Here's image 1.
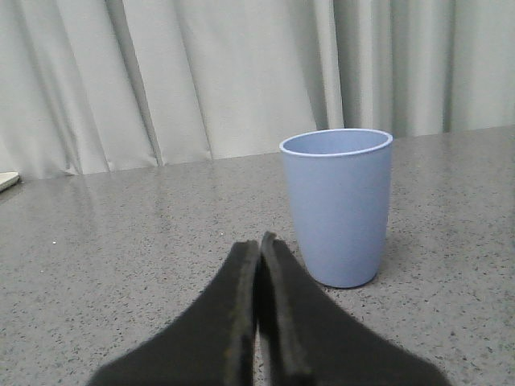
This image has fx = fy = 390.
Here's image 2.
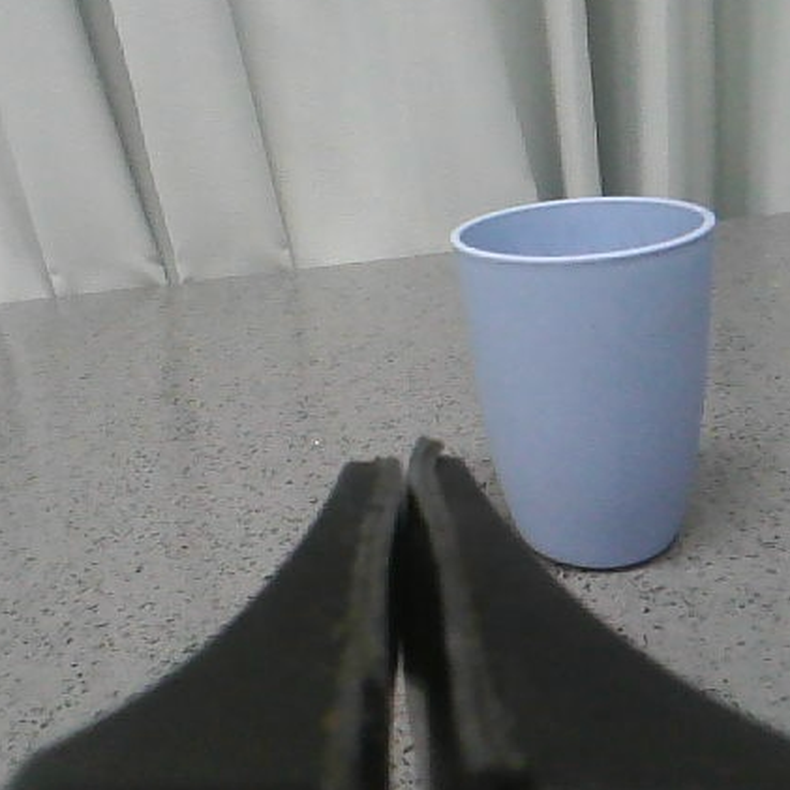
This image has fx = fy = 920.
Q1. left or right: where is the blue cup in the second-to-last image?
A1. right

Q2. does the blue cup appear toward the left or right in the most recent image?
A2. right

